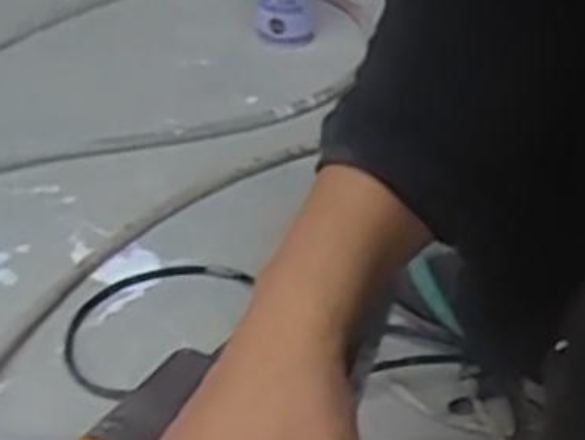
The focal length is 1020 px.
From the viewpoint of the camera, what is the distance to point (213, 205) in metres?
0.945

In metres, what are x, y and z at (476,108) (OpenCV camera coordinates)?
(0.084, -0.051, 0.465)

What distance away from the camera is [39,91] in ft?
3.788

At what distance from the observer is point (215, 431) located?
40.9cm

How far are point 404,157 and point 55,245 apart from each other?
50.9 cm

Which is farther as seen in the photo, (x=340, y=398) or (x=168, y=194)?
(x=168, y=194)

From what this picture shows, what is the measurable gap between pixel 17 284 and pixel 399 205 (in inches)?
20.56

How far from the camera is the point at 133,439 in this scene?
2.187 ft

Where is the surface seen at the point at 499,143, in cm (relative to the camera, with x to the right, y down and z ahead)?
(9.7, -3.6, 47.0)

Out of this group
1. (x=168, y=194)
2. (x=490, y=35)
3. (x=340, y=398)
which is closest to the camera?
(x=340, y=398)

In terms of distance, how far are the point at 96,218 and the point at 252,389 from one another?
1.712ft

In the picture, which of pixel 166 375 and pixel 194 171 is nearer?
pixel 166 375

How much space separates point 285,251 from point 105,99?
2.801 ft

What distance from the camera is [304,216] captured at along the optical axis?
0.443 m

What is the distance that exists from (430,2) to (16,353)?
1.555ft

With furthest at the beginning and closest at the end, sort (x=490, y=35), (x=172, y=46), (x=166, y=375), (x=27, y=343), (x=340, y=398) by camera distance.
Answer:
(x=172, y=46)
(x=27, y=343)
(x=166, y=375)
(x=490, y=35)
(x=340, y=398)

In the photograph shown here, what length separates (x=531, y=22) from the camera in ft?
1.525

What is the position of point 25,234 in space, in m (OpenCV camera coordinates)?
(-0.227, 0.013, 0.908)

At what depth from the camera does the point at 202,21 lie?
140.1 cm

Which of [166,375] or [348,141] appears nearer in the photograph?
[348,141]

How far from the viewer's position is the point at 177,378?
0.703m

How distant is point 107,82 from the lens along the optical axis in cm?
125.3

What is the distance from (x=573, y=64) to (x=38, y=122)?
77.5cm
